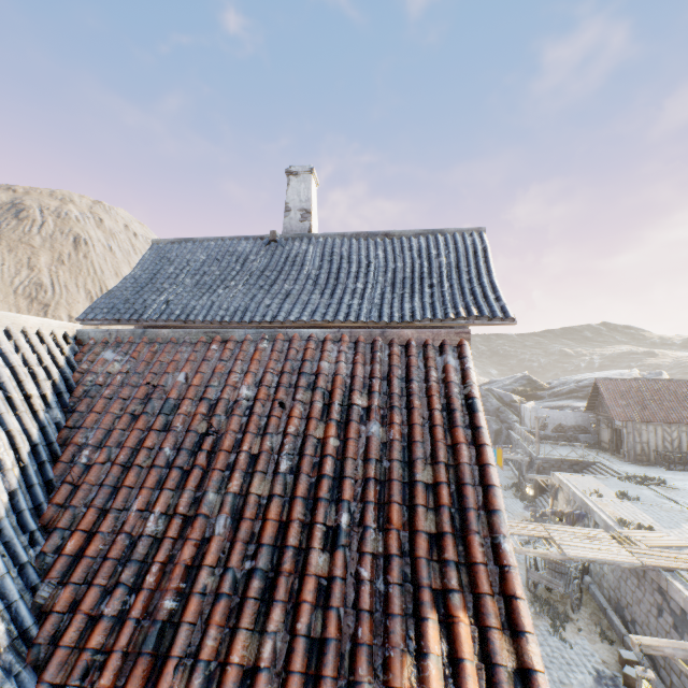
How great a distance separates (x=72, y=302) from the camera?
55.0 m

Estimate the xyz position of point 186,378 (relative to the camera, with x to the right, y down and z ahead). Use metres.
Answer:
(-1.95, 0.43, 4.27)

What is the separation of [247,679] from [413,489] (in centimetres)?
175

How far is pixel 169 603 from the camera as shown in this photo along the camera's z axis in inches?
103

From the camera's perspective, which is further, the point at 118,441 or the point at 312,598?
the point at 118,441

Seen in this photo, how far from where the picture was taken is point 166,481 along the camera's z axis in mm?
3342

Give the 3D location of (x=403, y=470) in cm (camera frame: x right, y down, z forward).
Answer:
(56, 119, 324)

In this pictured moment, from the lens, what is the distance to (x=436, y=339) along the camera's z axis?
171 inches

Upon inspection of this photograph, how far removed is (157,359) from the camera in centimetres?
453

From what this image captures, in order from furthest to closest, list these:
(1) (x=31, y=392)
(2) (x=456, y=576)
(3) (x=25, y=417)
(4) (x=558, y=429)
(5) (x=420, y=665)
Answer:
(4) (x=558, y=429) → (1) (x=31, y=392) → (3) (x=25, y=417) → (2) (x=456, y=576) → (5) (x=420, y=665)

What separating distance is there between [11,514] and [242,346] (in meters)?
2.63

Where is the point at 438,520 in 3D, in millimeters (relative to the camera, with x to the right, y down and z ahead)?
(792, 1489, 2896)

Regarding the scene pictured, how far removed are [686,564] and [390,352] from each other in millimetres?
13359

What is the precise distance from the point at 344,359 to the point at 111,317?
7.00m

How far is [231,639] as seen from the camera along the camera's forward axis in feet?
8.00

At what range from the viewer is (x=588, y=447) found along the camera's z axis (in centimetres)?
2984

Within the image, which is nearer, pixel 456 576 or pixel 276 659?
pixel 276 659

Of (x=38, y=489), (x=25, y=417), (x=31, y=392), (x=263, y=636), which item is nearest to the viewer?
(x=263, y=636)

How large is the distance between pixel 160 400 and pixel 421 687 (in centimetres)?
361

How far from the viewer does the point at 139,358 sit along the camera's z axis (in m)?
4.64

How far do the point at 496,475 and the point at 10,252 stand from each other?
80582 millimetres

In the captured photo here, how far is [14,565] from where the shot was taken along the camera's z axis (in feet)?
9.12

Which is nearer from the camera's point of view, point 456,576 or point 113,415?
point 456,576
